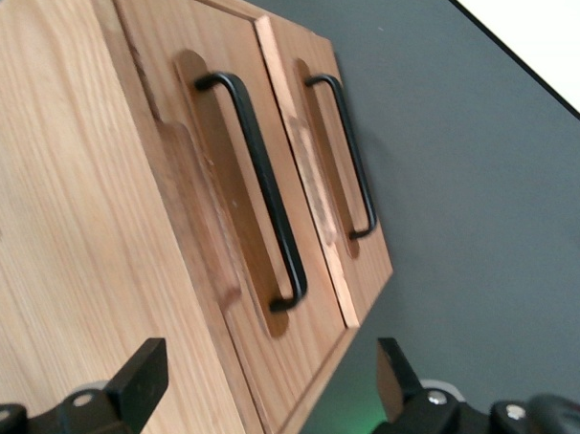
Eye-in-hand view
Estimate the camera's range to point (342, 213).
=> 379 millimetres, roughly.
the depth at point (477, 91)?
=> Point (477, 91) sits about 411 millimetres away.
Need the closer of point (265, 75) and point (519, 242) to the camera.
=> The nearer one is point (265, 75).
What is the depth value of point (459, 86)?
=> I'd say 417 millimetres.
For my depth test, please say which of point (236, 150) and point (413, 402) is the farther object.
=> Point (236, 150), by depth.
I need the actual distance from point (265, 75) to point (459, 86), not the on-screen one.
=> About 232 millimetres, straight-line.
